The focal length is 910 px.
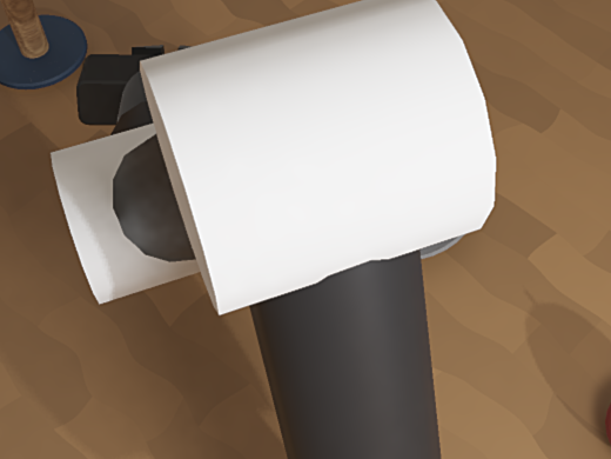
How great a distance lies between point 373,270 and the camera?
30.1 cm

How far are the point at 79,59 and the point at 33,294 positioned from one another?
0.26 m

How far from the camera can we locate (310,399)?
1.101ft

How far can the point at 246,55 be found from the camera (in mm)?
275

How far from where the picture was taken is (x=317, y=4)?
91.6cm

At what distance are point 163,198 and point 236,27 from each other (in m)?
0.56

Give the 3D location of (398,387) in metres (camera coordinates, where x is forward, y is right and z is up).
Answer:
(0.337, 0.035, -0.059)

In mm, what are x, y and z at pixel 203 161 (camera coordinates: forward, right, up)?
(259, -29, 19)

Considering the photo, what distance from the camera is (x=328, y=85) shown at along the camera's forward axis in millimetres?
268

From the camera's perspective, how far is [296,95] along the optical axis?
0.27 metres

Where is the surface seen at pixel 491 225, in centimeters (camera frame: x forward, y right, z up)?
(75.2, 15.5, 0.3)

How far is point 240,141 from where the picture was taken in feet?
0.86

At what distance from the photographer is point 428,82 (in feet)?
0.89

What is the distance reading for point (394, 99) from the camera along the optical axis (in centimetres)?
26.9
